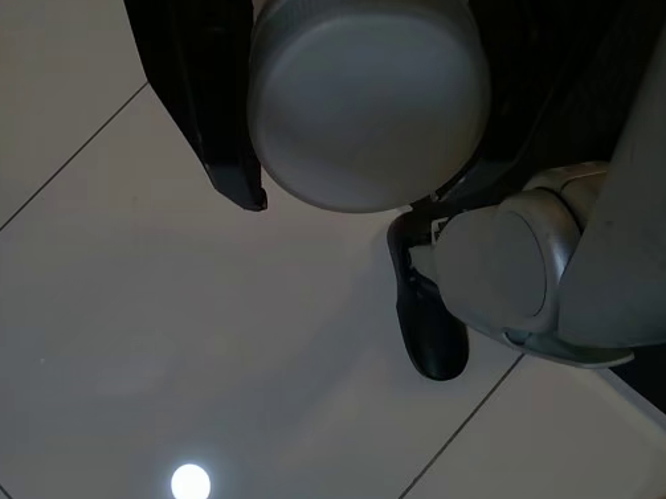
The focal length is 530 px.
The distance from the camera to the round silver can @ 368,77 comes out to 76 mm.
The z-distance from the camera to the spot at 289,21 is 73 mm.
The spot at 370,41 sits 73 mm from the camera.
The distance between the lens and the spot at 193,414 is 553 mm.
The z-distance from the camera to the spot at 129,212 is 602 mm.
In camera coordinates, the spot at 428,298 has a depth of 572 mm.
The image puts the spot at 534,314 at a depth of 271 mm.
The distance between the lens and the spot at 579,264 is 231 mm.
